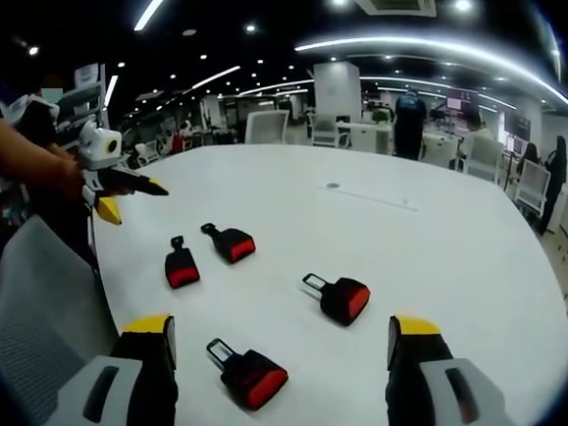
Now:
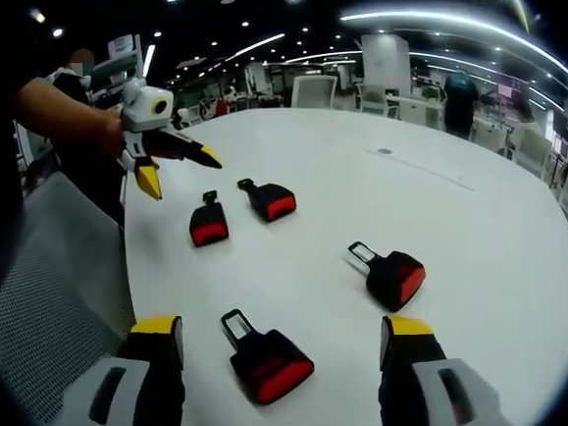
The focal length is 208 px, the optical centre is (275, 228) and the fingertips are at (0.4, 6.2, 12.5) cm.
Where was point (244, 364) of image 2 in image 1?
[232, 378]
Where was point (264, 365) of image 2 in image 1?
[249, 376]
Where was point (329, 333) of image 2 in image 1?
[295, 349]
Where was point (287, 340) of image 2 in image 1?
[263, 356]
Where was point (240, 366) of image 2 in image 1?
[229, 381]
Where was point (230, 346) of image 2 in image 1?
[217, 368]
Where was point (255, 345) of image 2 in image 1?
[237, 364]
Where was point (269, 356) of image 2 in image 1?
[251, 369]
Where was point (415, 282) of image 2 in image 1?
[361, 300]
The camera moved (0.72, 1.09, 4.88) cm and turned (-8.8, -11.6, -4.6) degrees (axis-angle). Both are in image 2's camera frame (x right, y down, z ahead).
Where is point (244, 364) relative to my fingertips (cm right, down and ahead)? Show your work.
In image 1: (232, 378)
Lens distortion: too large to triangulate
Estimated depth ≈ 13.2 cm
Right of the camera ≈ -2.3 cm
Down from the camera ≈ 10.3 cm
Offset = (right, down, depth) − fingertips = (-2.3, 10.3, 13.2) − (0.4, 6.2, 12.5) = (-2.7, 4.1, 0.7) cm
Between the fingers? no
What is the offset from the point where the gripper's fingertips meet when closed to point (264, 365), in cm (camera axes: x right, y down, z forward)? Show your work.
In image 1: (249, 376)
Lens distortion: too large to triangulate
Estimated depth ≈ 12.8 cm
Right of the camera ≈ -0.8 cm
Down from the camera ≈ 10.0 cm
Offset = (right, down, depth) − fingertips = (-0.8, 10.0, 12.8) − (0.4, 6.2, 12.5) = (-1.2, 3.8, 0.3) cm
Between the fingers? no
